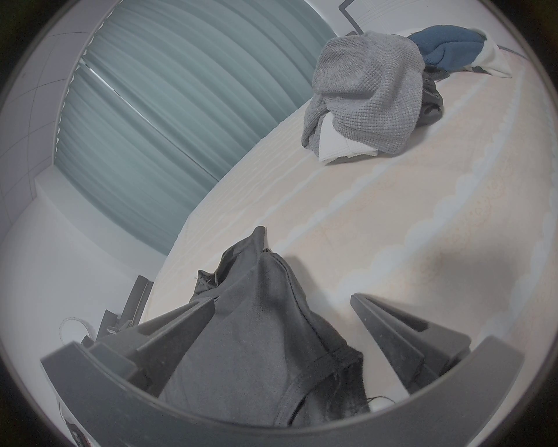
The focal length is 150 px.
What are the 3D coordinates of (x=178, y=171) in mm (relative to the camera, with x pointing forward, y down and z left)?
(1270, -508, 991)

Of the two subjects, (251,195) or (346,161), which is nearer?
(346,161)

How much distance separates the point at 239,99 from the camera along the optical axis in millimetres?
963

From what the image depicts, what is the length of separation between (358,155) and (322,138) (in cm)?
5.5

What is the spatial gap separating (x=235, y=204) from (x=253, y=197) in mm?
85

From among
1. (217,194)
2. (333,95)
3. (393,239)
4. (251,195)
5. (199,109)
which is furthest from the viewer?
(199,109)

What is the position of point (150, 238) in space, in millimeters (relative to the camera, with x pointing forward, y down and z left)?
(1787, 223, 1879)

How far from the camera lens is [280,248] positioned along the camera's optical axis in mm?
167

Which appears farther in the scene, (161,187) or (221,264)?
(161,187)

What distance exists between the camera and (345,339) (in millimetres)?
75

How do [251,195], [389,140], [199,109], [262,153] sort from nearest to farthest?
1. [389,140]
2. [251,195]
3. [262,153]
4. [199,109]

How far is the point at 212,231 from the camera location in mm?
392

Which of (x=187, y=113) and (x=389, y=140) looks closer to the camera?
(x=389, y=140)

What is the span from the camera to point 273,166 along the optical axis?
0.365m

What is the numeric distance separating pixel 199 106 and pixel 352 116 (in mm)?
1379

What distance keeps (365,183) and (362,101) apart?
0.090 meters

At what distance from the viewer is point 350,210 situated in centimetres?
13.1

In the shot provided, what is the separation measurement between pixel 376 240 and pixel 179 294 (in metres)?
0.409

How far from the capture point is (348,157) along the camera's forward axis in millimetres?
168

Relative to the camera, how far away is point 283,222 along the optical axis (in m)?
0.193

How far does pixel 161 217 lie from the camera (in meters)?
1.596

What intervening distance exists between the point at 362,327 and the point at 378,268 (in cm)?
3.9

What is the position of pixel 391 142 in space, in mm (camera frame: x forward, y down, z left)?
(113, -78, -108)
